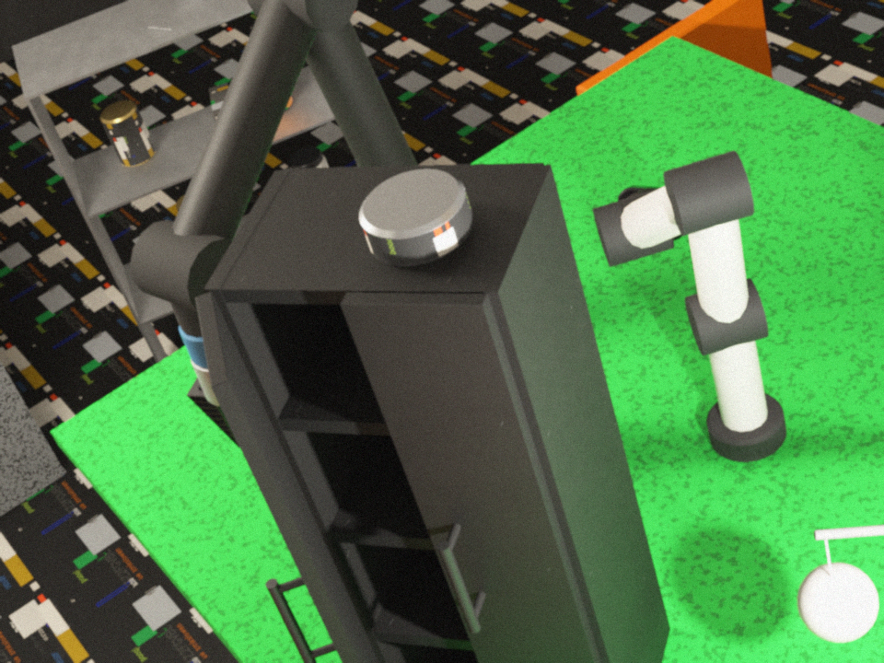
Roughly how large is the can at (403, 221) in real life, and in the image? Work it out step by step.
True span ≈ 8.4 cm
Edges: (364, 235), (468, 200)
Apparent span = √((468 - 364)² + (235 - 200)²) = 110 px
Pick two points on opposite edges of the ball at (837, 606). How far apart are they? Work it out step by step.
True span ≈ 6.5 cm
Edges: (837, 563), (837, 642)
Apparent span = 642 - 563 = 79 px
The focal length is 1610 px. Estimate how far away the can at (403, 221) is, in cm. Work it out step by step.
Distance from the camera = focal length × true span / apparent span = 1610 × 8.4 / 110 = 122.9 cm
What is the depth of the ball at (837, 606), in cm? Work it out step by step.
Distance from the camera = focal length × true span / apparent span = 1610 × 6.5 / 79 = 132.5 cm
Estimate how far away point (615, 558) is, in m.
1.479
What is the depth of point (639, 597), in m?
1.556
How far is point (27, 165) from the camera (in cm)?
436.6
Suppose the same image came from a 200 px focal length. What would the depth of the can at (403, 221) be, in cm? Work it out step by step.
Distance from the camera = focal length × true span / apparent span = 200 × 8.4 / 110 = 15.3 cm
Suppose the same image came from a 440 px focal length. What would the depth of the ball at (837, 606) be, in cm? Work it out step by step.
Distance from the camera = focal length × true span / apparent span = 440 × 6.5 / 79 = 36.2 cm
